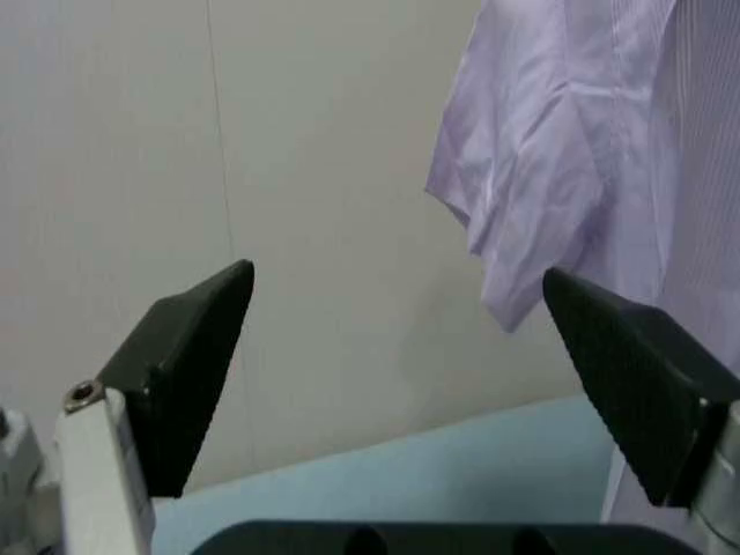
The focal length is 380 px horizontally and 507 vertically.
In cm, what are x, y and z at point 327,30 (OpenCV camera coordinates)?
(-5.1, -24.3, 48.6)

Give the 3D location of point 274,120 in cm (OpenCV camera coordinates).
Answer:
(-12.2, -15.8, 49.6)

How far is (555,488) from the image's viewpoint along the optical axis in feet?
1.707

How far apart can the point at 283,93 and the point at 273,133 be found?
0.136 ft

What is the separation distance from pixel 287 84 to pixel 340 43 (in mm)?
81

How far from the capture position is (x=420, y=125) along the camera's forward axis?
20.81 inches

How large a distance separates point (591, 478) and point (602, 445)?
47 mm

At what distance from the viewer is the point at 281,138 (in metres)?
0.502

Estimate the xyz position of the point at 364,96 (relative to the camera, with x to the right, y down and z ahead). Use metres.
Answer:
(-0.003, -0.186, 0.507)

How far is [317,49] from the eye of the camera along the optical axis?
19.11 inches

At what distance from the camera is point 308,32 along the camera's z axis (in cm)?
48.0

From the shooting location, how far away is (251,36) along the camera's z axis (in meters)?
0.468

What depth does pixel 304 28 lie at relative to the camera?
18.85 inches

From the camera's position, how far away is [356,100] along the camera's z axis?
0.506 m

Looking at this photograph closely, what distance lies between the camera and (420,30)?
523mm
